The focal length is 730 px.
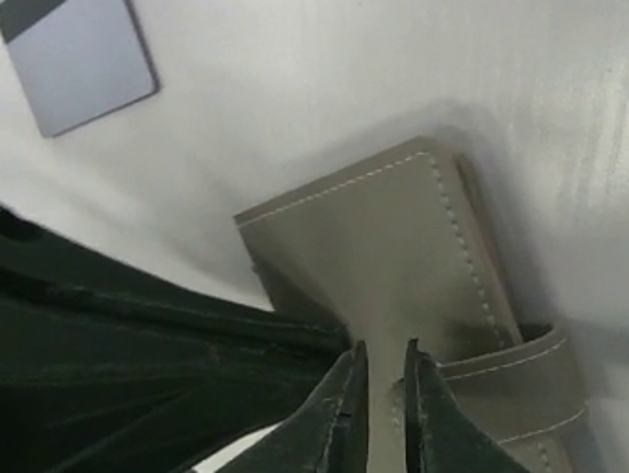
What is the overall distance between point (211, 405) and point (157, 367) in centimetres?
2.3

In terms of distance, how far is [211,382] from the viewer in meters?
0.167

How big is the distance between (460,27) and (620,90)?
0.036 meters

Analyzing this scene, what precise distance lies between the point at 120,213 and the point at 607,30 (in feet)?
0.637

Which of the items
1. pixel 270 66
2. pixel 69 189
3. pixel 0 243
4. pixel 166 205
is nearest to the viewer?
pixel 0 243

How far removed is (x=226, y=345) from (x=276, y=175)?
0.055 m

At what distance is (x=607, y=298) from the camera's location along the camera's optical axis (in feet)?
0.459

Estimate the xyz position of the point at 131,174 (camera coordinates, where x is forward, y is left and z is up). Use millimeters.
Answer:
(258, 61, 21)

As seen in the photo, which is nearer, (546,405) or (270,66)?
(546,405)

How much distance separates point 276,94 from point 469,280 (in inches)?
2.96

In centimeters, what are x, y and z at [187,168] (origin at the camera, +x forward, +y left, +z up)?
(23.2, 3.8, 2.1)

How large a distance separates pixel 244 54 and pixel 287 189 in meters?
0.036

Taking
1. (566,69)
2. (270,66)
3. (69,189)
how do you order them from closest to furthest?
1. (566,69)
2. (270,66)
3. (69,189)

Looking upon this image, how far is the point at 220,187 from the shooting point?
0.732ft

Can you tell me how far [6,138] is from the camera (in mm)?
320

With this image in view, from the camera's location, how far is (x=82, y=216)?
0.971 feet

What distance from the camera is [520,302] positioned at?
6.15 inches

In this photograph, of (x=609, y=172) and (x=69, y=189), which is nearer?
(x=609, y=172)

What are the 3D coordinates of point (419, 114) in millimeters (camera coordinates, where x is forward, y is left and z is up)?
(160, -23, 27)

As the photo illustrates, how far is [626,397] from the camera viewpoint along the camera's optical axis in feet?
0.473

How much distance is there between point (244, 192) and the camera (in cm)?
21.6

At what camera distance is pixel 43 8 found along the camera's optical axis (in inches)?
10.22
